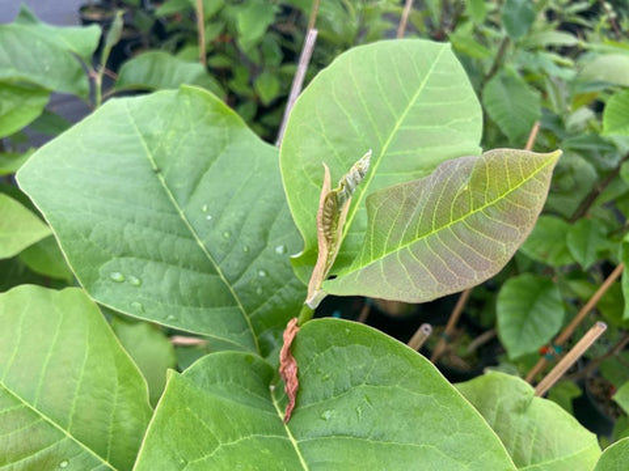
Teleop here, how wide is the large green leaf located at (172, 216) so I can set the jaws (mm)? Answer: 112 mm
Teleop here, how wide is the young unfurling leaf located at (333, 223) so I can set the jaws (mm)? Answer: 10 mm
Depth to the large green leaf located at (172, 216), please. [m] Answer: 0.413 m
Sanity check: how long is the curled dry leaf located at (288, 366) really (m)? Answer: 0.047 m
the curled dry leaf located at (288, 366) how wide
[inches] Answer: 0.3 in
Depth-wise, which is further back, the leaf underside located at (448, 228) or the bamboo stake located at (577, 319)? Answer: the bamboo stake
